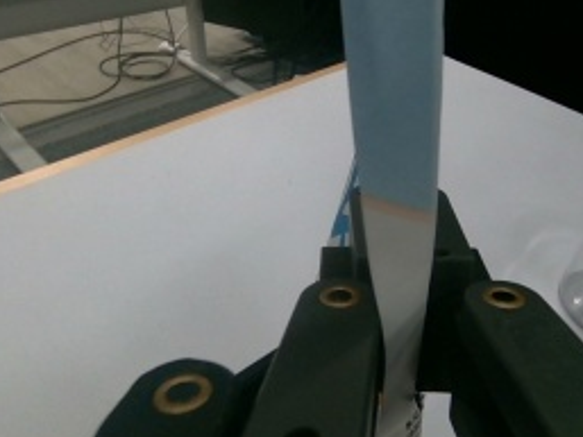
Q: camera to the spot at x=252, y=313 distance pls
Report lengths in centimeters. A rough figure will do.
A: 32 centimeters.
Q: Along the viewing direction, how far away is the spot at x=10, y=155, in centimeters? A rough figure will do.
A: 157 centimeters.
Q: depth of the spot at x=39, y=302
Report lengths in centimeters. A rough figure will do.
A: 32 centimeters.
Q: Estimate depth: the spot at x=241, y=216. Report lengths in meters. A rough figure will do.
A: 0.39 meters.
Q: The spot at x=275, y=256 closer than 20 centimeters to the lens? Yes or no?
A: No.
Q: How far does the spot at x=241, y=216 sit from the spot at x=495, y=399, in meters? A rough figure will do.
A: 0.34 meters.
